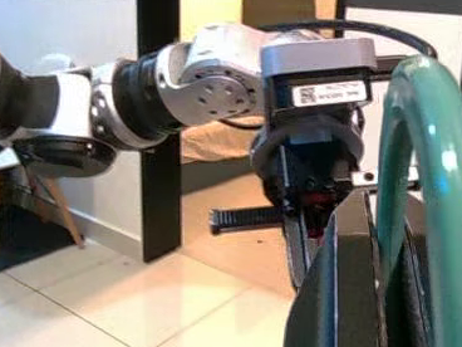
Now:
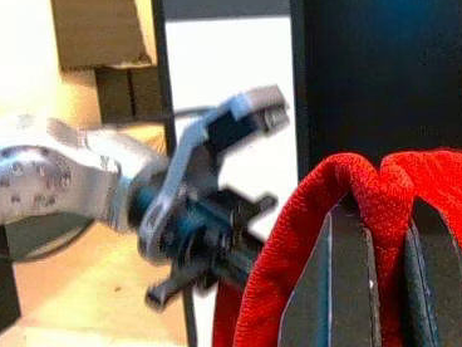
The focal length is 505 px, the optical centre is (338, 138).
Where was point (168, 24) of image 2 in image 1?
[351, 8]
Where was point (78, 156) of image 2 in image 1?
moved
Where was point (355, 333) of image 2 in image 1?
on the gripper
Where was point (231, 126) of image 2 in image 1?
moved
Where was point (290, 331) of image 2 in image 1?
on the gripper
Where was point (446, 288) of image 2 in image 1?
on the gripper
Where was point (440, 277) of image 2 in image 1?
on the gripper
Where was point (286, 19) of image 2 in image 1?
out of view
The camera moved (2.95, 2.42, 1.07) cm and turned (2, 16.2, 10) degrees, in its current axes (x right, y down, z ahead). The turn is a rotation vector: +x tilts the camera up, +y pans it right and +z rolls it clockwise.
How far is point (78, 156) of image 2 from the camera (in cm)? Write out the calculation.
Same point in image 1: it moved, so can't triangulate
Depth by eye ≈ 32.0 cm
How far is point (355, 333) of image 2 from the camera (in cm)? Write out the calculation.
Same point in image 1: it moves with the camera, so can't triangulate
Depth by eye ≈ 6.7 cm
